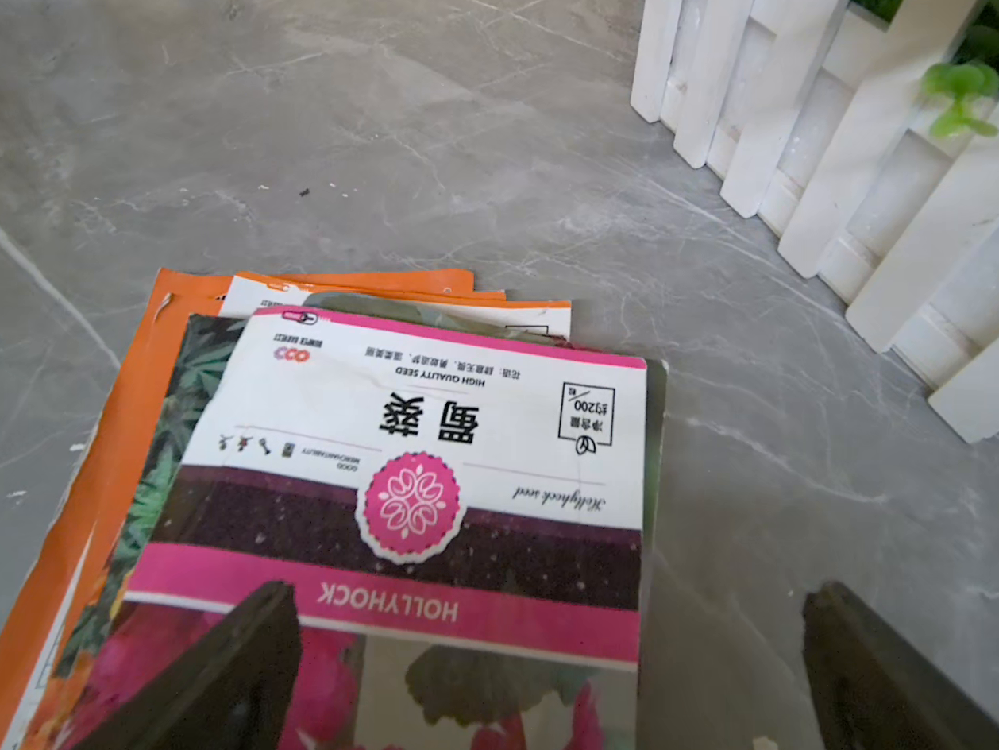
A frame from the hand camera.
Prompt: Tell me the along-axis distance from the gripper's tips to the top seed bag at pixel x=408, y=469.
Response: About 4.6 centimeters along the axis.

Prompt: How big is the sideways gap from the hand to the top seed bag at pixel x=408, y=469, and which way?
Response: Something like 3.6 centimeters left.

